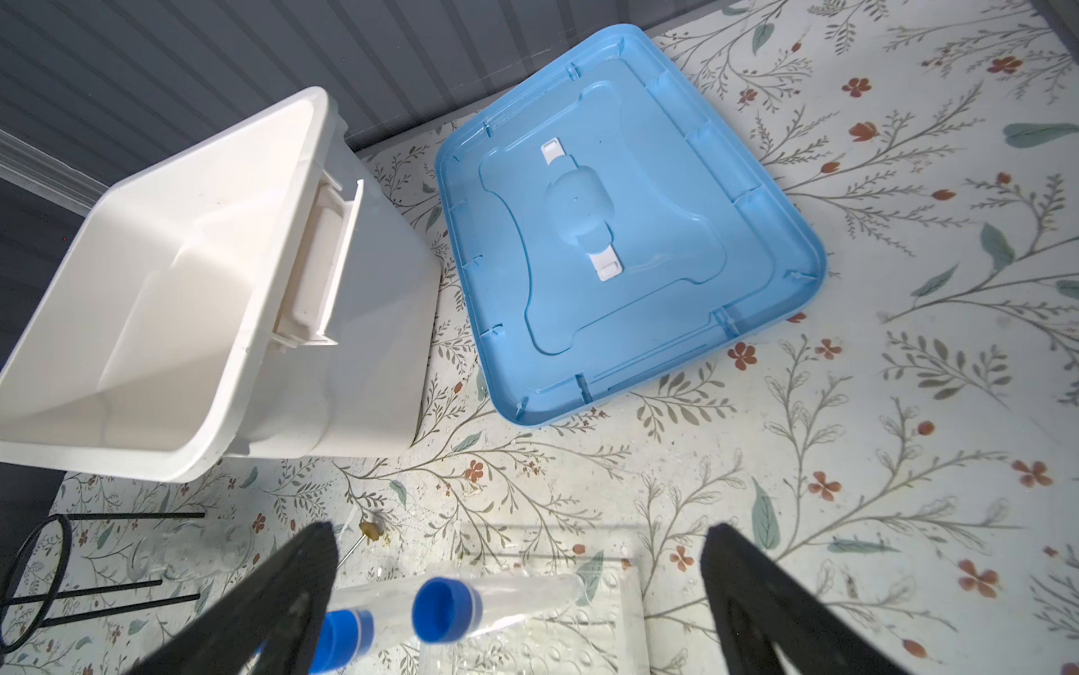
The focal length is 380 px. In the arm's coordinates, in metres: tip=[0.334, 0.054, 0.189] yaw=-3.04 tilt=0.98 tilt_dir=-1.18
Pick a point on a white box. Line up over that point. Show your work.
White box: at (361, 350)
Spot straight below the gripper: (624, 531)
Gap right in the picture ≈ -0.150 m
Gap up in the picture ≈ 0.107 m
Picture right, in the arm's axes = (cos(yaw), sin(yaw)) = (cos(-3.04), sin(-3.04)) = (-0.995, -0.101)
Picture up, in the arm's axes = (-sin(yaw), cos(yaw)) = (0.101, -0.995)
Move = gap right × picture right + gap up × picture up = -0.150 × (-0.995, -0.101) + 0.107 × (0.101, -0.995) = (0.160, -0.091) m
New position = tip + move = (0.334, 0.054) + (0.160, -0.091) = (0.494, -0.037) m
Distance to move = √(0.160² + (-0.091)²) = 0.184 m
Lined up to begin with (within 0.02 m)? 0.184 ≥ 0.02, so no
